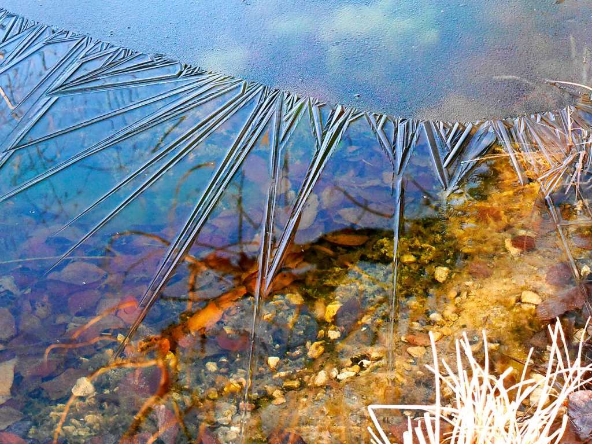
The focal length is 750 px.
1. Determine the distance from pixel <301, 298> to the brown submerged leaf at <214, 310>. In cm, please. A rough figure will do.
~11 centimetres
2. Determine the distance from pixel <224, 375> to pixel <41, 285>. In cm, please. A rough figure will do.
~28 centimetres
3. Work out how far the brown submerged leaf at <214, 310> is from the camera's viewpoint. In cm, please. A rough figure will do.
~97 centimetres
4. Distance of pixel <301, 298> from the lens? In cm, please. A rough figure will do.
~98 centimetres
5. How far away from the viewer does pixel <224, 375> sit? In cm, please. A rough figure will do.
~91 centimetres
6. Looking at this photo, what's the depth of pixel <41, 285>? In cm, please. A rough figure will do.
~99 centimetres
7. Work out how far pixel <102, 347> is from the camera's viewpoint. In cm, please. A rough figure will do.
~93 centimetres
